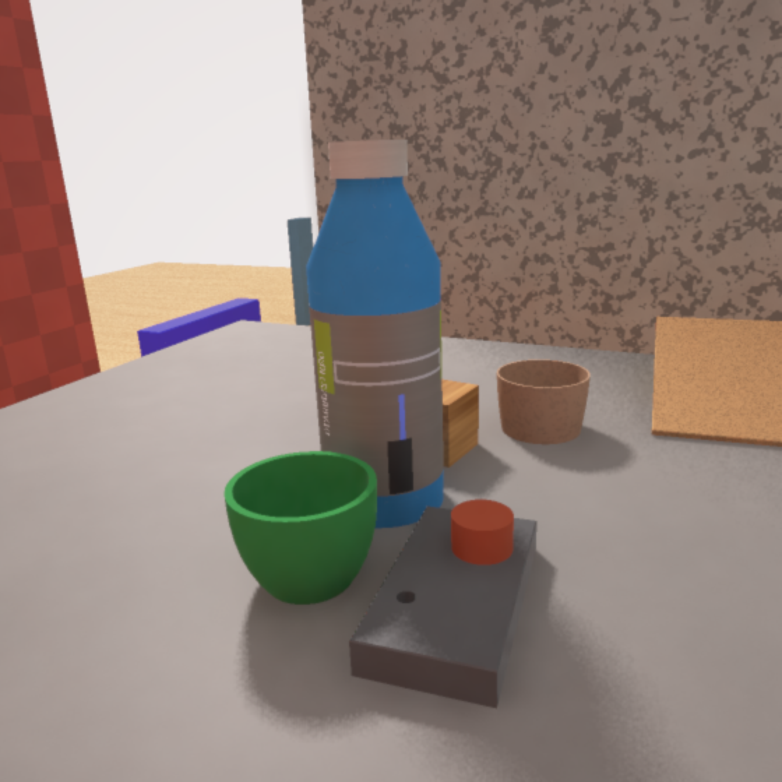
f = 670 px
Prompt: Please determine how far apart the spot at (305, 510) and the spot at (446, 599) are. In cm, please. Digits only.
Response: 8

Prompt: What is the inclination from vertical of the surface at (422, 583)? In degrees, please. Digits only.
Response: 90

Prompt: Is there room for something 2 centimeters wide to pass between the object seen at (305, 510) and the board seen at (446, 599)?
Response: No.

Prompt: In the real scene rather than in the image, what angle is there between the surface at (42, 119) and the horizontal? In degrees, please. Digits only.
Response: 90

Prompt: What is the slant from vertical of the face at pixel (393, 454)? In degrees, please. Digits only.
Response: 0

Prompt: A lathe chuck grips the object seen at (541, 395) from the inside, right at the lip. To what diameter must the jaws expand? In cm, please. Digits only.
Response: 5

